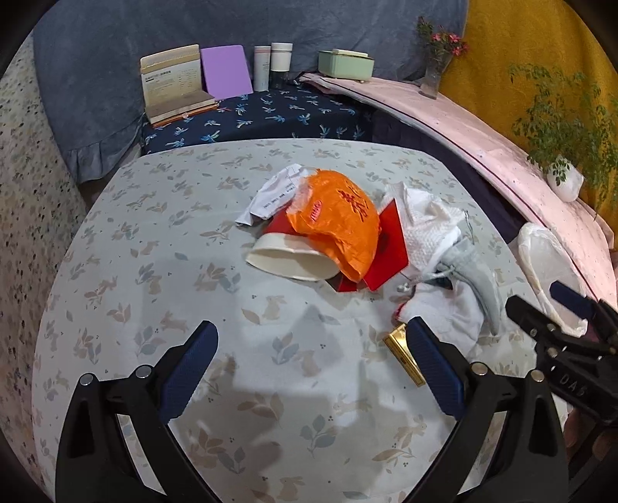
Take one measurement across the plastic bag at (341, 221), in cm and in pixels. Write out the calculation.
True span ≈ 8.3 cm
Edges: (300, 185), (375, 252)
Span in pixels = √((375 − 300)² + (252 − 185)²) = 101 px
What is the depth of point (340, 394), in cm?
15.9
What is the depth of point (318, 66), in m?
0.779
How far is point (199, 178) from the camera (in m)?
0.315
